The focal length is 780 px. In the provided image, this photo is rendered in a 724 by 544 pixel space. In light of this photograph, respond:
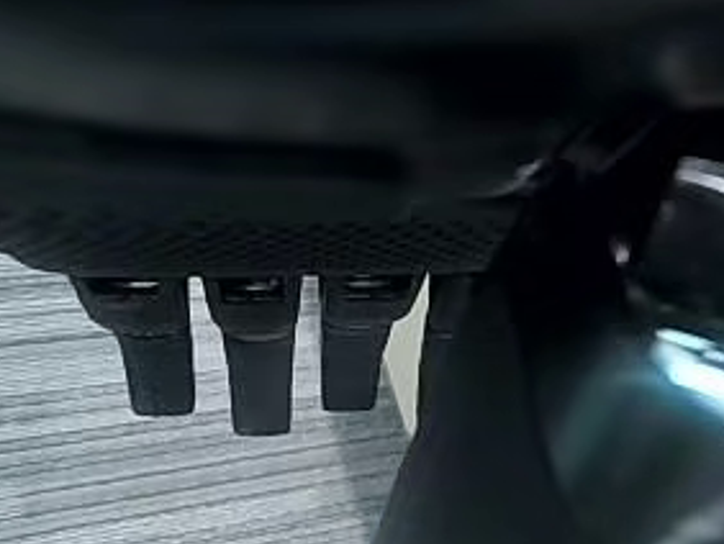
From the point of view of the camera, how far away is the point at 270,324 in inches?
4.90

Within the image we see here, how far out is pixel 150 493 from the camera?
527 mm

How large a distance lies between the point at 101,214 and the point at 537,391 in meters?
0.046

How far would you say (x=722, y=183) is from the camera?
59 millimetres

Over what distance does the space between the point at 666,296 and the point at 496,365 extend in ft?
0.047

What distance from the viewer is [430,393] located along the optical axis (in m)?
0.076

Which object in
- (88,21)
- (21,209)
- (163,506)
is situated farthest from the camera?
(163,506)

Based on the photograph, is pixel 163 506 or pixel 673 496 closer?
pixel 673 496

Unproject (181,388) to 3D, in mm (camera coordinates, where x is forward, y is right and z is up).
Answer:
(161, -38, -25)

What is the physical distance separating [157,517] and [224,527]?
0.154 feet

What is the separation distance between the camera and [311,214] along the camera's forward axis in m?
0.078

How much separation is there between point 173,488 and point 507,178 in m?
0.515

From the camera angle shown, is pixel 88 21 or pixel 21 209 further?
pixel 21 209

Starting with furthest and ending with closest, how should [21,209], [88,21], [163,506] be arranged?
[163,506] > [21,209] > [88,21]

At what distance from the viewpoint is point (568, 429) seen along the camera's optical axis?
0.198 feet

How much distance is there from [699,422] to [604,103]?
0.079ft

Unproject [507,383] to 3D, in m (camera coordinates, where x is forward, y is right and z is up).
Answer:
(0.065, 0.012, -0.009)

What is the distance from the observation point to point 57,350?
0.561 m

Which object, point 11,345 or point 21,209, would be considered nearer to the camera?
point 21,209

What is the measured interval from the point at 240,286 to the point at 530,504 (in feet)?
0.188

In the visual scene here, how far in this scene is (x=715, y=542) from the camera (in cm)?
5.6

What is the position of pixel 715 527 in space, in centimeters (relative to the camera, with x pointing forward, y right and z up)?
(5.6, 2.6, -1.9)

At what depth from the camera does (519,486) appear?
0.063 meters
